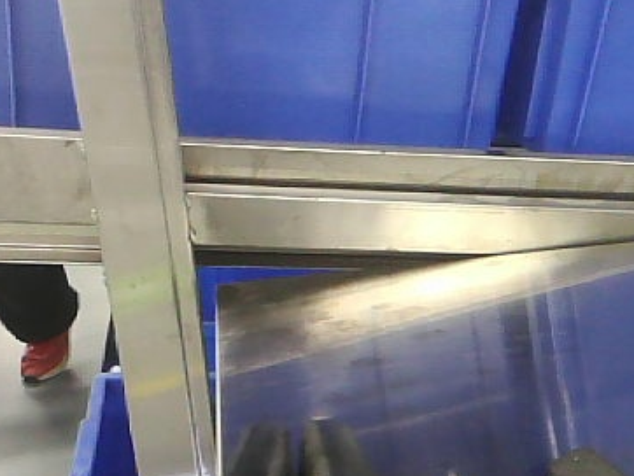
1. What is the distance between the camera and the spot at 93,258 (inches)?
Approximately 26.5 inches.
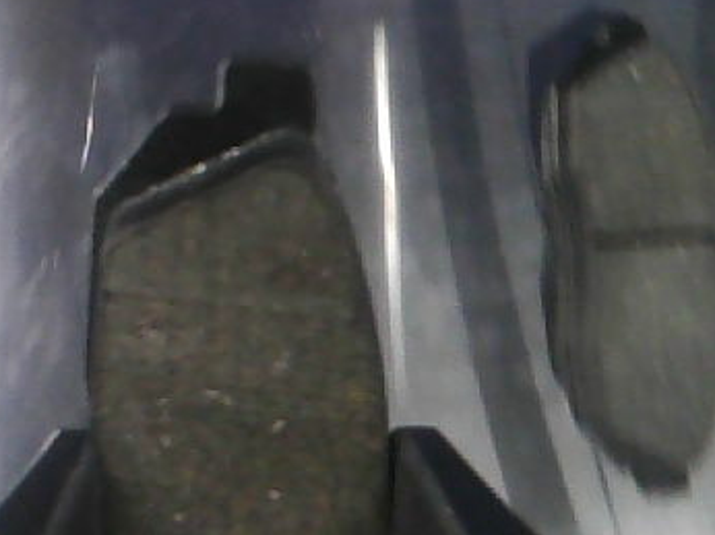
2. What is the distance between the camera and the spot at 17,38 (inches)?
Approximately 9.7 inches.
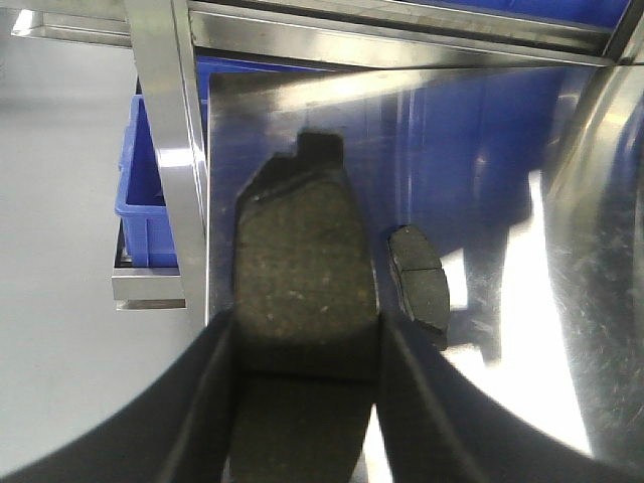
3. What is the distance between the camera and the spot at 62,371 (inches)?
Approximately 42.8 inches.
